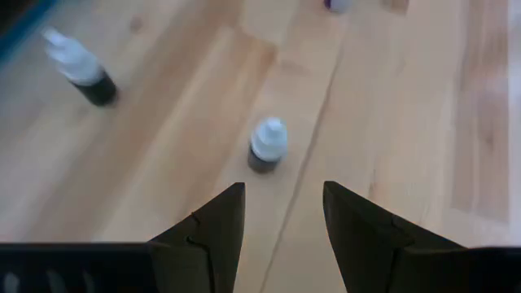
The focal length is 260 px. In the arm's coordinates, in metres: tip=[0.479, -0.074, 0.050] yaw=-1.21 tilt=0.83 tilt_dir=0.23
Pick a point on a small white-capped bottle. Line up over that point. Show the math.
Small white-capped bottle: pixel (267, 146)
Spot straight below the gripper: (268, 219)
Gap right in the image ≈ -0.005 m
Gap up in the image ≈ 0.029 m
Image right, in the arm's axes = (cos(yaw), sin(yaw)) = (cos(-1.21), sin(-1.21)) = (0.353, -0.936)
Image up, in the arm's axes = (-sin(yaw), cos(yaw)) = (0.936, 0.353)
Move = gap right · image right + gap up · image up = -0.005 · (0.353, -0.936) + 0.029 · (0.936, 0.353) = (0.025, 0.015) m
New position = tip + move = (0.479, -0.074) + (0.025, 0.015) = (0.504, -0.059) m
Distance to move = √(0.025² + 0.015²) = 0.029 m
Lined up to begin with (within 0.02 m)? 0.029 ≥ 0.02, so no
